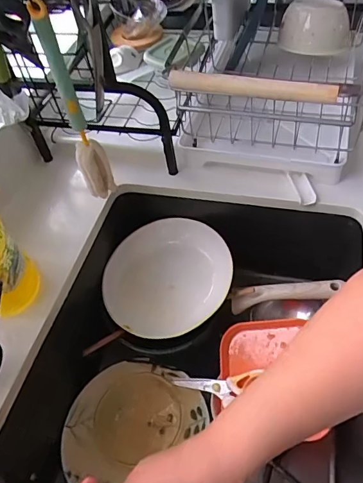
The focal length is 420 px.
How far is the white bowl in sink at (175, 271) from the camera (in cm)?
64.1
